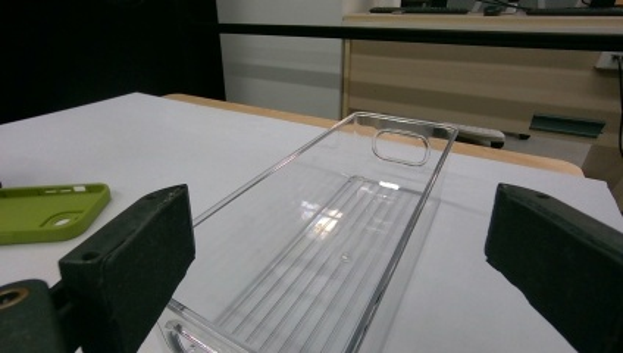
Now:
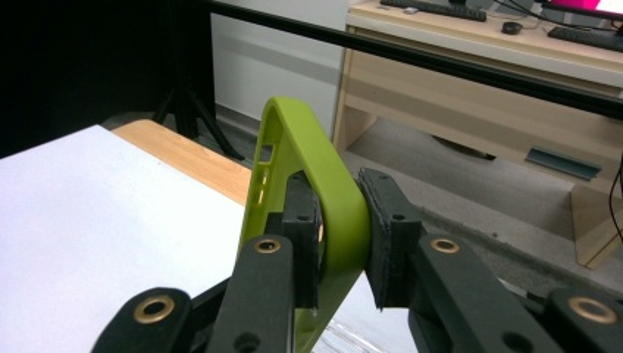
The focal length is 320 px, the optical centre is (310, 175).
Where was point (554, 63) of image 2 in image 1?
[537, 28]
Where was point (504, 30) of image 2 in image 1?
[486, 13]
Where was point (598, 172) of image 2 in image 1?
[603, 128]
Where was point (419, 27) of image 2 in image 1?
[409, 21]
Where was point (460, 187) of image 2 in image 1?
hidden
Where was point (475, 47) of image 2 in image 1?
[462, 28]
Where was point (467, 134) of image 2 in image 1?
[470, 114]
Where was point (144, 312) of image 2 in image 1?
on the gripper
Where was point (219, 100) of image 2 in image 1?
hidden
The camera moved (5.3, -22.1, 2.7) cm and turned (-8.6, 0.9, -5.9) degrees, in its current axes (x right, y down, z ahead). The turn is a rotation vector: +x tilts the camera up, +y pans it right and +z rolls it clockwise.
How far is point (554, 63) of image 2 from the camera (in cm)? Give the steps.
Same point in image 1: (537, 28)
Lens distortion: small
With the camera's turn undone = (537, 28) rotated by (8.6, -0.9, 5.9) degrees = (565, -6)
Parallax in y = -6 - 63 = -69 px
Pixels from centre = -6 - 175 = -181 px
Depth = (focal length * move down - pixels from centre * move ahead) / parallax = (320 * (-22.1) - (-181) * 2.7) / (-69) = (-7072 - (-488.7)) / (-69) = -6583.3 / (-69) = 95.4 cm
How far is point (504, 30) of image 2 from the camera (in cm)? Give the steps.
Same point in image 1: (486, 13)
Lens distortion: small
With the camera's turn undone = (486, 13) rotated by (8.6, -0.9, 5.9) degrees = (514, -30)
Parallax in y = -30 - 30 = -60 px
Pixels from centre = -30 - 175 = -205 px
Depth = (focal length * move down - pixels from centre * move ahead) / parallax = (320 * (-22.1) - (-205) * 2.7) / (-60) = (-7072 - (-553.5)) / (-60) = -6518.5 / (-60) = 108.6 cm
